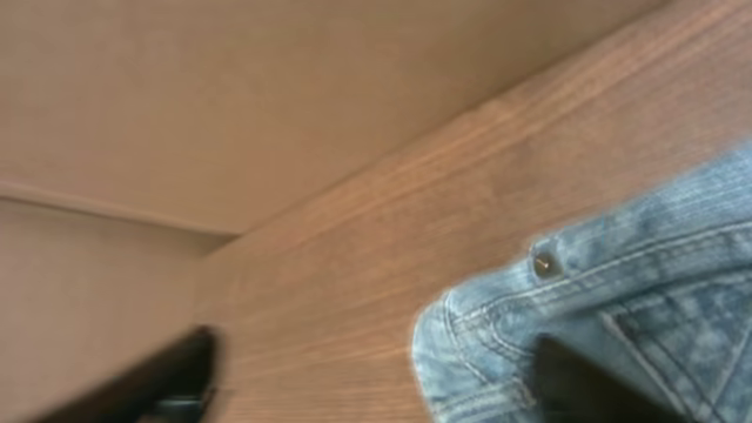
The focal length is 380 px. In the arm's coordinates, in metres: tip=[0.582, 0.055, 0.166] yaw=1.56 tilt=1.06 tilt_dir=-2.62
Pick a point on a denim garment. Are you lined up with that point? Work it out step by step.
Denim garment: at (643, 301)
Where the gripper would land if lowered vertically: (580, 359)
Error right in the picture ≈ 0.037 m
Error up in the picture ≈ 0.028 m
Picture right, in the arm's axes = (cos(yaw), sin(yaw)) = (cos(1.56), sin(1.56)) = (0.011, 1.000)
Picture up, in the arm's axes = (-sin(yaw), cos(yaw)) = (-1.000, 0.011)
Move = error right × picture right + error up × picture up = 0.037 × (0.011, 1.000) + 0.028 × (-1.000, 0.011) = (-0.028, 0.037) m
Target = tip + move = (0.582, 0.055) + (-0.028, 0.037) = (0.554, 0.092) m
Length of the move = √((-0.028)² + 0.037²) = 0.046 m
Lined up (within 0.02 m)? 0.046 ≥ 0.02, so no
